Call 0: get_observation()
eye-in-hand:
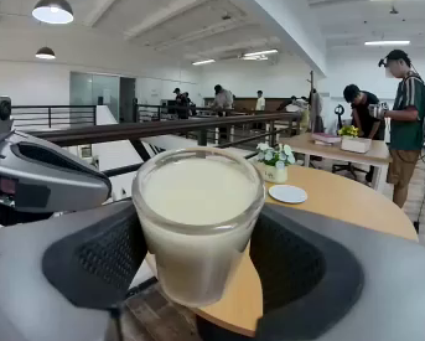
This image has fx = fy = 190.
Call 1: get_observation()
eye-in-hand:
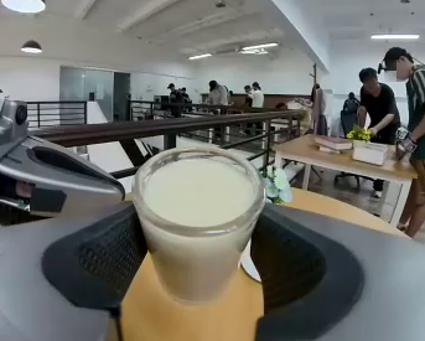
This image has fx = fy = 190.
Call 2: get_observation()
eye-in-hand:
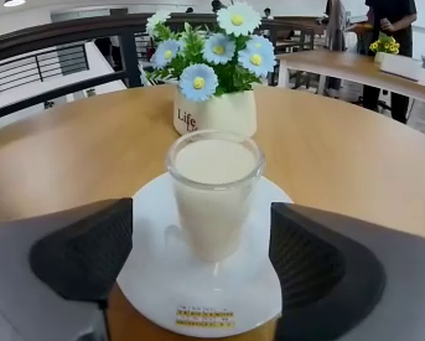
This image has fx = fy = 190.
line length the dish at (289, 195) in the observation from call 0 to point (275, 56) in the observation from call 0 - 6.57m
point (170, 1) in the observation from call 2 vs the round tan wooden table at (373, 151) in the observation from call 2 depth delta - 4.11m
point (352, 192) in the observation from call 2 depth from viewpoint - 0.18m
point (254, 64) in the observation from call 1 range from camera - 5.72m
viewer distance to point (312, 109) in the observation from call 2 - 0.34m
